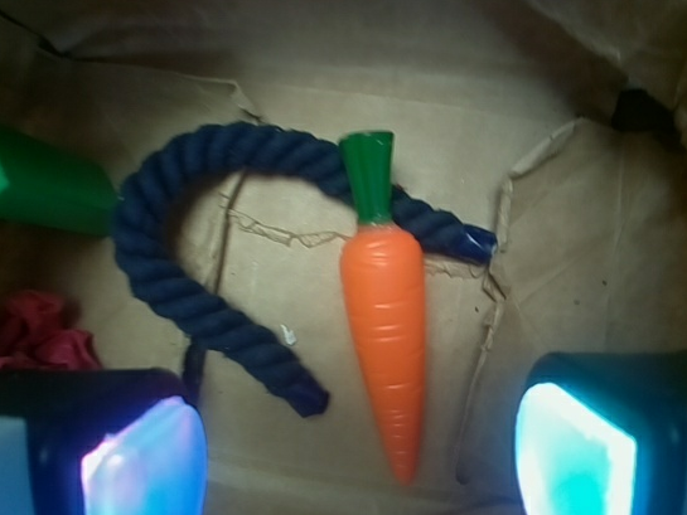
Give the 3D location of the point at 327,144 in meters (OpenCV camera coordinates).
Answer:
(-0.006, -0.041, 0.148)

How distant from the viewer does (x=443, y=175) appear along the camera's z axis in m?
0.161

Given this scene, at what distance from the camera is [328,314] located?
0.519 feet

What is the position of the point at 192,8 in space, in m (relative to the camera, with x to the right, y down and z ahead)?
(-0.059, -0.097, 0.154)

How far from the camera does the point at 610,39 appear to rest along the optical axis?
109mm

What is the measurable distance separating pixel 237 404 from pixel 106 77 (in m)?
0.145

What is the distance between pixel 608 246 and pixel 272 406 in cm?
14.1

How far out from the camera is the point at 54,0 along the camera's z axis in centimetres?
12.8

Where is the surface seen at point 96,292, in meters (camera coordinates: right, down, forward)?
(-0.100, 0.014, 0.164)

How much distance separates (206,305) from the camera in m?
0.140

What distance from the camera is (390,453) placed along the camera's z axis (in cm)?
14.5

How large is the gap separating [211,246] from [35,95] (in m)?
0.095

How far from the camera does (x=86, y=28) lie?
0.488 ft

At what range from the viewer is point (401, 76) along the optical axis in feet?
0.535

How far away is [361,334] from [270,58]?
0.115 meters

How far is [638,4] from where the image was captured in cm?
9.3

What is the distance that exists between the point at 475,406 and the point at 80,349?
0.149 metres

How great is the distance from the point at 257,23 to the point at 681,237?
17.8 centimetres
